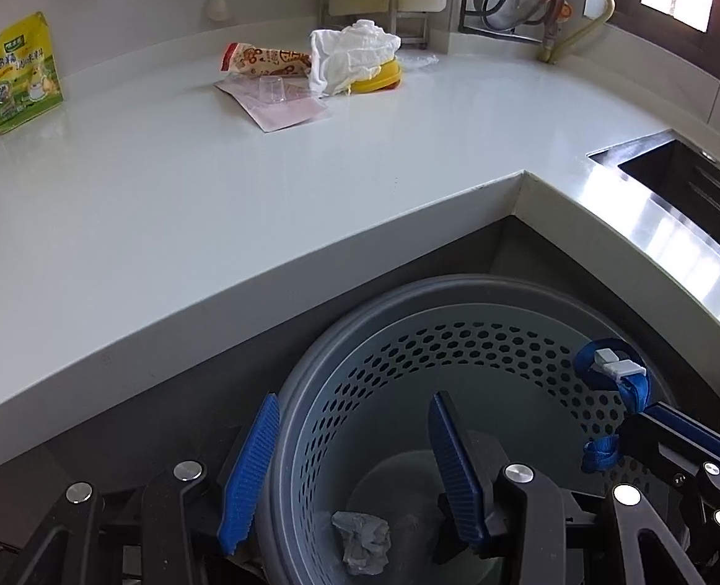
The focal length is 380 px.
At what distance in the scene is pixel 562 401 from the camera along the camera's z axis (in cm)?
27.8

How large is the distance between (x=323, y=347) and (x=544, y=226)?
170 millimetres

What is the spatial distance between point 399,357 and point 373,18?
553 millimetres

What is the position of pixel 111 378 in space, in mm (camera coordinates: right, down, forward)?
(-104, 35, 131)

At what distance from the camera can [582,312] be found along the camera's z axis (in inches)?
9.16

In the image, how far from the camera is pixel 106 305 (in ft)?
0.444

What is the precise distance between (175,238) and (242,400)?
0.335 ft

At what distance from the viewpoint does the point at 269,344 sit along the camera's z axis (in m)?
0.198

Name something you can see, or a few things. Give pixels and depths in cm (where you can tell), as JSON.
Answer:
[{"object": "yellow lid", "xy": [383, 78], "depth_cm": 32.1}, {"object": "knotted blue strap", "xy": [606, 450], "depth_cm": 12.4}, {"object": "white clip", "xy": [623, 364], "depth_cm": 15.5}, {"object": "crumpled white tissue", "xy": [349, 51], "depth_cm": 28.4}, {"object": "round grey bin", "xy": [306, 385], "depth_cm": 19.0}, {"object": "green-yellow pouch", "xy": [24, 75]}]

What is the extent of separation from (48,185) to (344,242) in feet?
0.804

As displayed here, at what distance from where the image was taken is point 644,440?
11.1cm

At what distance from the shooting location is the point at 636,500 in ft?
0.197

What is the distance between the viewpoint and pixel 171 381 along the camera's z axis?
166 millimetres

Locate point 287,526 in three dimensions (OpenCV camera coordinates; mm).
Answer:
(-33, 105, 146)

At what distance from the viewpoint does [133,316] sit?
0.133 metres

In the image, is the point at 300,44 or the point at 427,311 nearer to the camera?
the point at 427,311

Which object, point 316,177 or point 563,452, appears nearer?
point 316,177

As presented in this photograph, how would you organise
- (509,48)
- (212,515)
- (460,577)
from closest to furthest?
(212,515), (460,577), (509,48)
